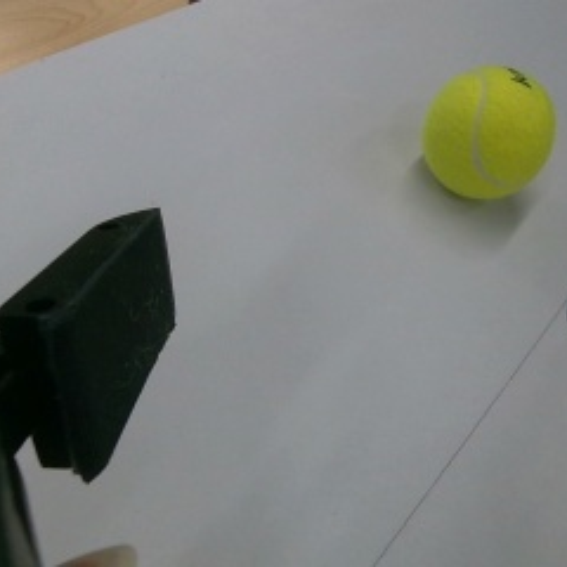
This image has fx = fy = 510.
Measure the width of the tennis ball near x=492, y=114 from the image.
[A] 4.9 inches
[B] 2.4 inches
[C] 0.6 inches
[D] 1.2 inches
B
